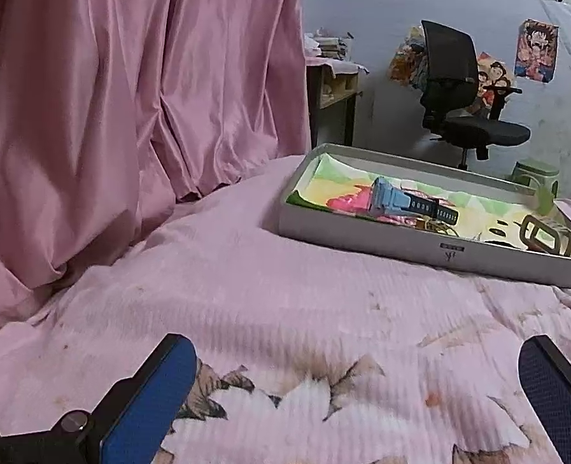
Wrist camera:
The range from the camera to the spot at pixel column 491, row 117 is 187.6 centimeters.
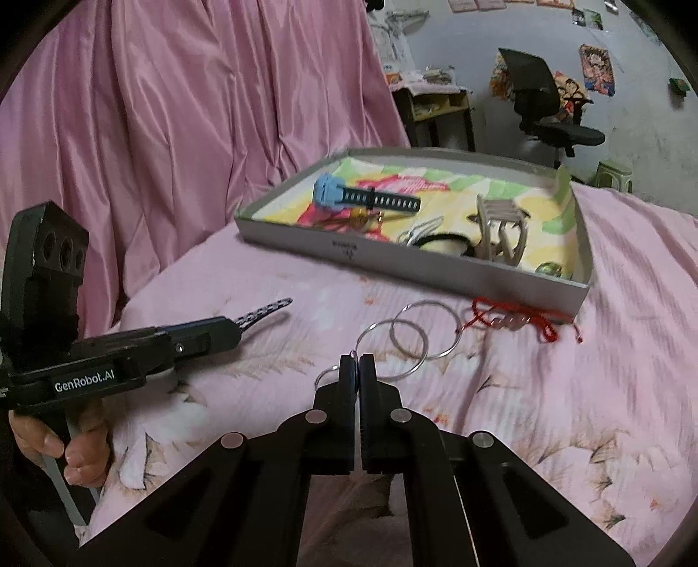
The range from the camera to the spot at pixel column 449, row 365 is 13.9 centimeters.
